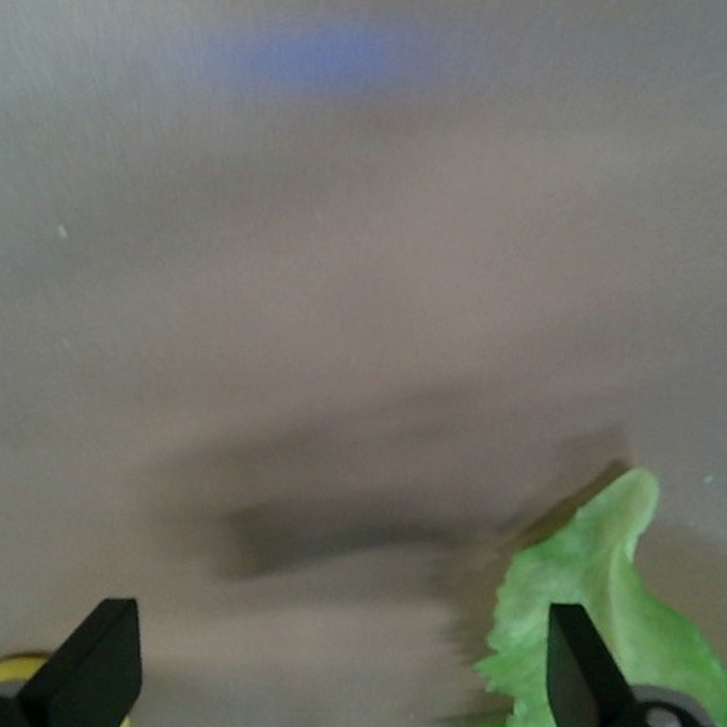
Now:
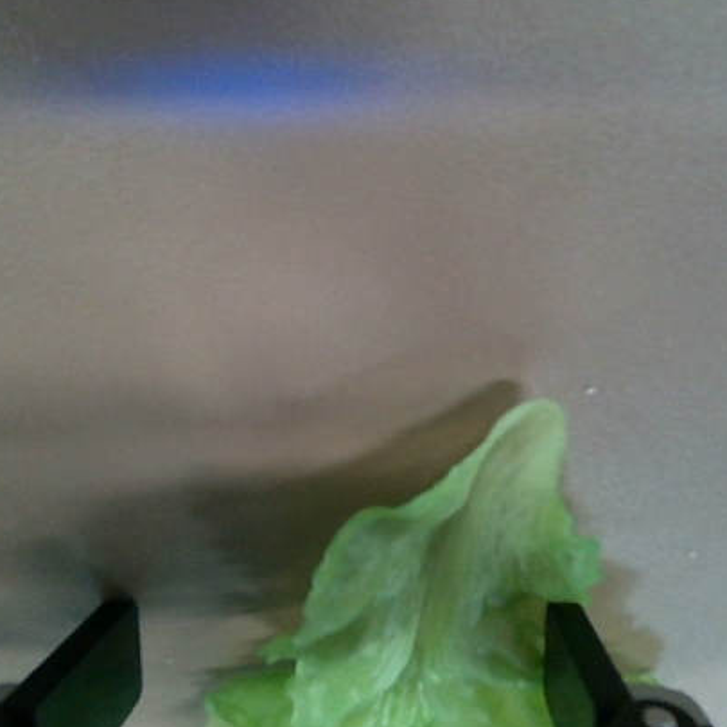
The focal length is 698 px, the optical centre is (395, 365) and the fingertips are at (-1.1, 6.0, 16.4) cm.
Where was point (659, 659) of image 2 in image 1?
out of view
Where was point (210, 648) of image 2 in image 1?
[444, 697]
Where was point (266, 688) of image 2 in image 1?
out of view
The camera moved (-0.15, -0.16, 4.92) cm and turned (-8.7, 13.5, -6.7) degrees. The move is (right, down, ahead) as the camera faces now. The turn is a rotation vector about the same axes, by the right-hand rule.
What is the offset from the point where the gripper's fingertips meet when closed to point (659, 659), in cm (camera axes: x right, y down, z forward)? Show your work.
In image 1: out of view, so can't triangulate
Depth by eye ≈ 18.5 cm
Right of the camera = (x − centre x) × depth ÷ focal length = (659 − 395) × 18.5 ÷ 698 = 7.0 cm
Down from the camera = (y − centre y) × depth ÷ focal length = (659 − 365) × 18.5 ÷ 698 = 7.8 cm
Offset = (right, down, depth) − fingertips = (7.0, 7.8, 18.5) − (-1.1, 6.0, 16.4) = (8.1, 1.8, 2.1) cm
Between the fingers? no
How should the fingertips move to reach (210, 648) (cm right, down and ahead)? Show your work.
In image 1: (444, 697)
Lens distortion: small
Without the rotation = (444, 697) rotated by (8.7, -13.5, 6.7) degrees = (249, 573)
Shift in y = 573 − 648 = -75 px
Pixels from centre = 573 − 365 = 208 px
Depth = (focal length × move down − pixels from centre × move ahead) ÷ shift = (698 × (-0.16) − 208 × 4.92) ÷ (-75) = (-111.68 − 1023.36) ÷ (-75) = -1135.04 ÷ (-75) = 15.1 cm
Right of the camera = (x − centre x) × depth ÷ focal length = (210 − 395) × 15.1 ÷ 698 = -4.0 cm
Down from the camera = (y − centre y) × depth ÷ focal length = (648 − 365) × 15.1 ÷ 698 = 6.1 cm
Offset = (right, down, depth) − fingertips = (-4.0, 6.1, 15.1) − (-1.1, 6.0, 16.4) = (-2.9, 0.1, -1.3) cm
Between the fingers? maybe
